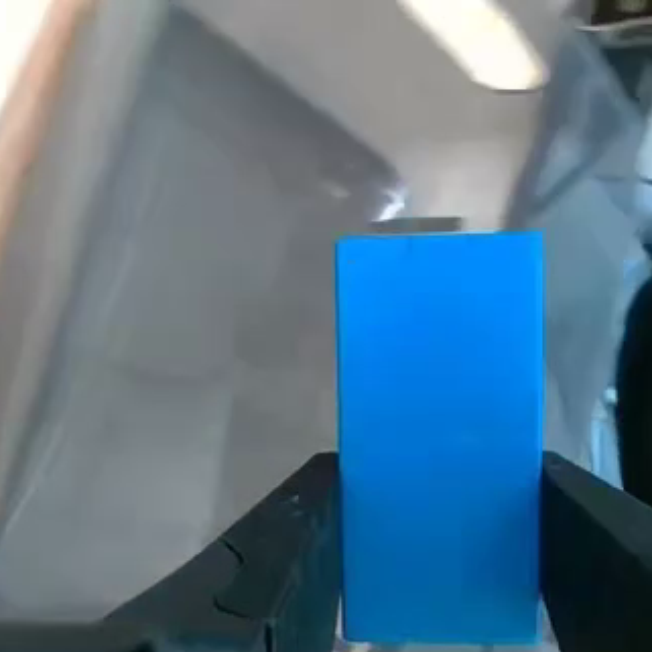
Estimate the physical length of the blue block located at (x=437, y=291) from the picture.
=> ~5.6 cm
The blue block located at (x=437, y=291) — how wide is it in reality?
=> ~2.8 cm
